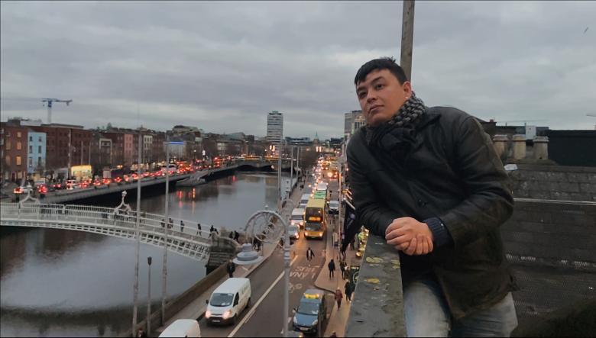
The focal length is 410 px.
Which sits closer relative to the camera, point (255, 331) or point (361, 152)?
point (361, 152)

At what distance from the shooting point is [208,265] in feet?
83.7

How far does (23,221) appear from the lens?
27.6 meters

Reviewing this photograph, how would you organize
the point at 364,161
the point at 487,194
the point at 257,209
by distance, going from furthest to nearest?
1. the point at 257,209
2. the point at 364,161
3. the point at 487,194

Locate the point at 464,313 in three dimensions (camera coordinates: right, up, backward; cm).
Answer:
(88, -76, -214)

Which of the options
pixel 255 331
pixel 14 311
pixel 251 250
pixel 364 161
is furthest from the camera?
pixel 14 311

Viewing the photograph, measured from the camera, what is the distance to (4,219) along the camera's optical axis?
26.7 metres

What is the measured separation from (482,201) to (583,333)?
350 cm

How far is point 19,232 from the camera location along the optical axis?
117ft

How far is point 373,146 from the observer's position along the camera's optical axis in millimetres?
2582

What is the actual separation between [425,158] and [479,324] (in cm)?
97

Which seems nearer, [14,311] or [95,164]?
[14,311]

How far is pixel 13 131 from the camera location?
59.2m

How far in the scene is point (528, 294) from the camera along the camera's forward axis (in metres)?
6.95

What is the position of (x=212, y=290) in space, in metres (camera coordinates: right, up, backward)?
(-4.25, -6.01, -20.14)

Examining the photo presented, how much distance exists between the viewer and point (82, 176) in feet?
218

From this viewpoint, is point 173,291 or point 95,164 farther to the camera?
point 95,164

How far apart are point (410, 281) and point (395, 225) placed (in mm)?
341

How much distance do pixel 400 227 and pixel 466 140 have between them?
0.61 metres

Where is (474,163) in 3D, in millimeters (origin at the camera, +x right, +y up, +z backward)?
(960, 29, -2219)

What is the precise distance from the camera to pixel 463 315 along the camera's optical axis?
7.00 ft

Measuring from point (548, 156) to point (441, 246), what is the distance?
17.3 m

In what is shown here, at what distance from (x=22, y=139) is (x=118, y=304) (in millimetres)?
51411
